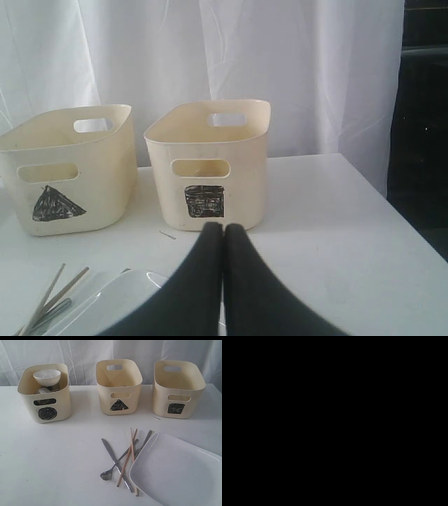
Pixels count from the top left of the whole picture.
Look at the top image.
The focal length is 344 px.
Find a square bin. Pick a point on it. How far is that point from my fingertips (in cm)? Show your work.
Where the fingertips would meet: at (221, 247), depth ~ 12.0 cm
Square bin: at (211, 157), depth ~ 45.8 cm
Ahead = object depth - fingertip depth = 45.8 - 12.0 = 33.8 cm
Right of the fingertips ~ -1.6 cm
Down from the fingertips ~ -2.9 cm
Distance = sqrt(ahead**2 + right**2 + down**2) = sqrt(33.8**2 + (-1.6)**2 + (-2.9)**2) = 34.0 cm
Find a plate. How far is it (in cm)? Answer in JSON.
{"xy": [120, 301], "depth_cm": 40.5}
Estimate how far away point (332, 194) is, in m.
0.603
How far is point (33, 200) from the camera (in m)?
0.520
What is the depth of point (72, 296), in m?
0.426
